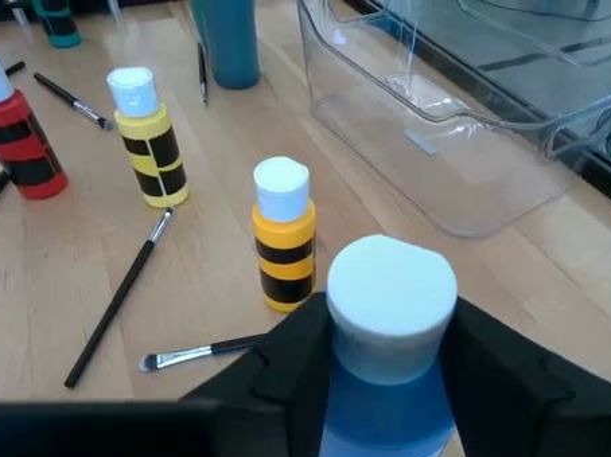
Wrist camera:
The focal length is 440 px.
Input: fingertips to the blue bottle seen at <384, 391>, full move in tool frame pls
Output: Left: 3 millimeters; down: 9 millimeters; back: 18 millimeters.
